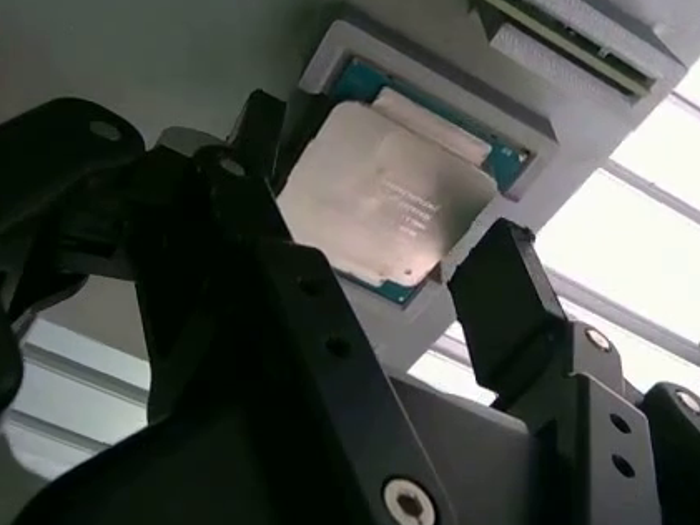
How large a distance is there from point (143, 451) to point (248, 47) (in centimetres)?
10.5

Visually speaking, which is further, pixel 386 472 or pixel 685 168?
pixel 685 168

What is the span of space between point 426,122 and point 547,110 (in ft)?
0.10

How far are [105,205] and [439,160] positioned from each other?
7.5cm

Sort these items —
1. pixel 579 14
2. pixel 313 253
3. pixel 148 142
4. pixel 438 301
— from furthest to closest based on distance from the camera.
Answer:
pixel 438 301 → pixel 148 142 → pixel 579 14 → pixel 313 253

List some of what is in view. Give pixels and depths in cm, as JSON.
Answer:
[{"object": "cpu", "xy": [384, 210], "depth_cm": 15.5}]

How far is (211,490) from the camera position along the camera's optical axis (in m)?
0.07

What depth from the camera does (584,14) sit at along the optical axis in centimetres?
11.5

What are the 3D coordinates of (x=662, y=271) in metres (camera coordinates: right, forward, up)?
(0.089, 0.189, -0.002)

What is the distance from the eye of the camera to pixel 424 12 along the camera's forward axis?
13.9 cm

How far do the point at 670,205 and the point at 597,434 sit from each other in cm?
10.8

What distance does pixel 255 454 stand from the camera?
71 mm

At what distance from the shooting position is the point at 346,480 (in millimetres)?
63

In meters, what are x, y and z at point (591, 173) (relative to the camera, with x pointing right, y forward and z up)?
(0.059, 0.161, 0.022)

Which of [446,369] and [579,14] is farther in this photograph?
[446,369]

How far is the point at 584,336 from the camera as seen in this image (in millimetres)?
118

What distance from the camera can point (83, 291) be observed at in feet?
0.65

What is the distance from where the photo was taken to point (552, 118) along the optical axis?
151 mm
